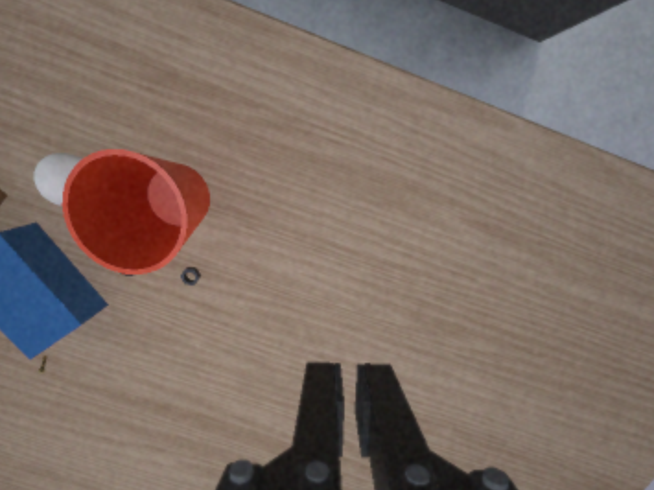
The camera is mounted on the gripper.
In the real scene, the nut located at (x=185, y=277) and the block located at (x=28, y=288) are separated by 10.6 cm, point to point.
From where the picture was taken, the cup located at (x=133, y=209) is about 25.6 cm away.
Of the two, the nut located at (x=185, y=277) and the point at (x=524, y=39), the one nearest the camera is the nut located at (x=185, y=277).
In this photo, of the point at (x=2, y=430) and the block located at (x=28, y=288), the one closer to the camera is the block located at (x=28, y=288).
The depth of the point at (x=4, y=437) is 33.1 cm.
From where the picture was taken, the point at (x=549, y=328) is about 30.7 cm away.
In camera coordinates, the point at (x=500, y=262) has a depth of 29.3 cm.
